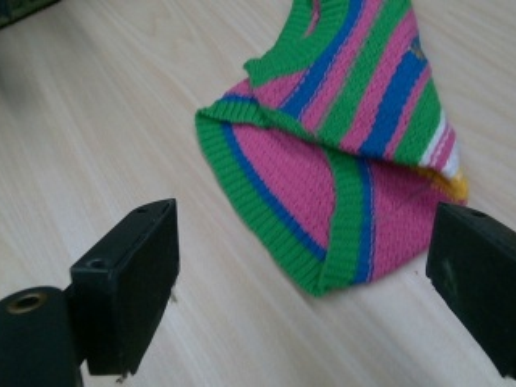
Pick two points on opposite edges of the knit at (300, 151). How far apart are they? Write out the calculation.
Real size: about 13.6 cm
Opposite edges: (218, 180), (439, 104)
Size in the image = sqrt((439 - 218)^2 + (180 - 104)^2) = 234 px
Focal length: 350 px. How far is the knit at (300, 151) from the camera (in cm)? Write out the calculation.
Distance = focal length * real size / size in the image = 350 * 13.6 / 234 = 20.3 cm
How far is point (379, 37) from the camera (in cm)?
21.6
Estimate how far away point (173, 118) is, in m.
0.25
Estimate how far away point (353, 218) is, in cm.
19.3
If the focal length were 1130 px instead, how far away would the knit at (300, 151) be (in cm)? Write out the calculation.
Distance = focal length * real size / size in the image = 1130 * 13.6 / 234 = 65.7 cm
